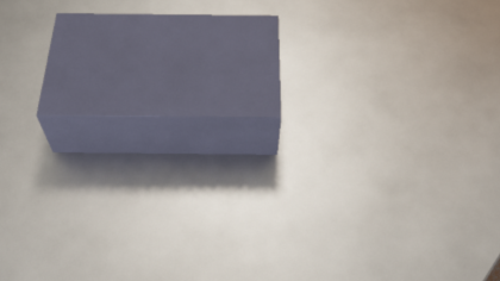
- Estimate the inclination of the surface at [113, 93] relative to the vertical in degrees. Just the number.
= 90
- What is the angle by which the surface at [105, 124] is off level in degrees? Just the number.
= 90
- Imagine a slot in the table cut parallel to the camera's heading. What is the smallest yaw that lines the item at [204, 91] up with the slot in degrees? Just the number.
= 88
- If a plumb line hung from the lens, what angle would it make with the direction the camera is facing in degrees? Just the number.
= 30
